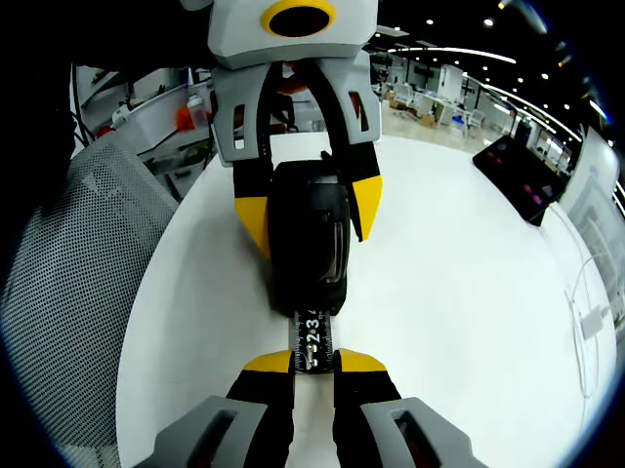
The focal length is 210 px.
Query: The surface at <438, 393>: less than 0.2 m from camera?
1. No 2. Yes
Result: 2. Yes
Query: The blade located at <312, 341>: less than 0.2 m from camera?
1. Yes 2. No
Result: 1. Yes
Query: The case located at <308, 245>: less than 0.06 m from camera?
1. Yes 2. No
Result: 2. No
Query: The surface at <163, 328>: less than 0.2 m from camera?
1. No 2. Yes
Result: 2. Yes
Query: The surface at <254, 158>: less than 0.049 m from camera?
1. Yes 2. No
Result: 2. No
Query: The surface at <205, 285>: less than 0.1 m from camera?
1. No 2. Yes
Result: 1. No
